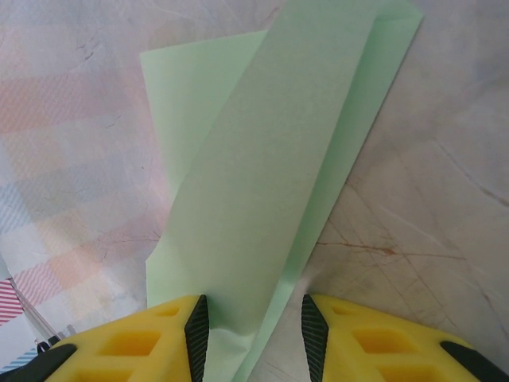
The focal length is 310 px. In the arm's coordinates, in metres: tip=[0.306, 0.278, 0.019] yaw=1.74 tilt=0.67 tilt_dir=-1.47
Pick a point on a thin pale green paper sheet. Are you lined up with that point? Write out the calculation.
Thin pale green paper sheet: pixel (246, 210)
Going straight down, the gripper lands at: (258, 307)
Offset right in the image ≈ -0.003 m
Offset up in the image ≈ 0.032 m
Image right, in the arm's axes = (cos(yaw), sin(yaw)) = (cos(1.74), sin(1.74)) = (-0.168, 0.986)
Image up, in the arm's axes = (-sin(yaw), cos(yaw)) = (-0.986, -0.168)
Move = offset right × image right + offset up × image up = -0.003 × (-0.168, 0.986) + 0.032 × (-0.986, -0.168) = (-0.031, -0.008) m
New position = tip + move = (0.306, 0.278) + (-0.031, -0.008) = (0.275, 0.270) m
Distance to move = √((-0.031)² + (-0.008)²) = 0.032 m
Lined up (within 0.02 m)? 0.032 ≥ 0.02, so no
